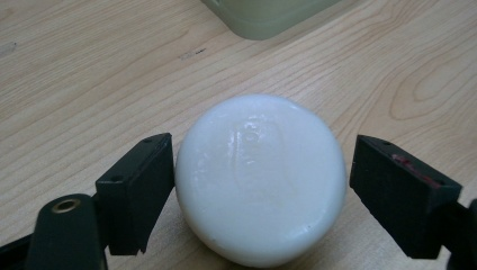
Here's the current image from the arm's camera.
How wide is the round white soap near [260, 174], for grasping purposes (cm)? -> 5.5 centimetres
Between the green soap dish near [257, 19] and the round white soap near [260, 174], what's closest to the camera? -> The round white soap
